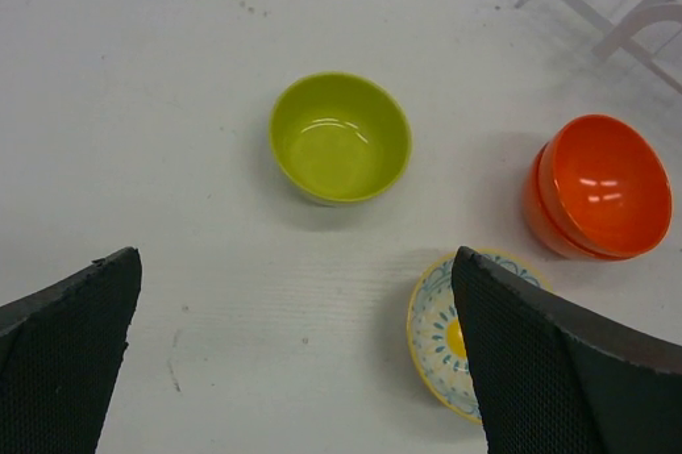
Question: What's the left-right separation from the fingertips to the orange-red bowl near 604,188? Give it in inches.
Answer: 9.8 in right

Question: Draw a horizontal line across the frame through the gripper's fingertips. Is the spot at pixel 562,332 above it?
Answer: no

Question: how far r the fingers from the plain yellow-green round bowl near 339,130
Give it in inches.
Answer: ~12.1 in

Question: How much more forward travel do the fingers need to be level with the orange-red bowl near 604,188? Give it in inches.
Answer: ~8.3 in

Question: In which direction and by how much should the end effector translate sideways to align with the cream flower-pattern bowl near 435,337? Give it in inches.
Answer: 3.9 in right

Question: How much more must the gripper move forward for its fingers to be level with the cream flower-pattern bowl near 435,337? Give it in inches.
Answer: ~4.1 in

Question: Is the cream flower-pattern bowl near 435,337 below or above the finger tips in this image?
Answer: below

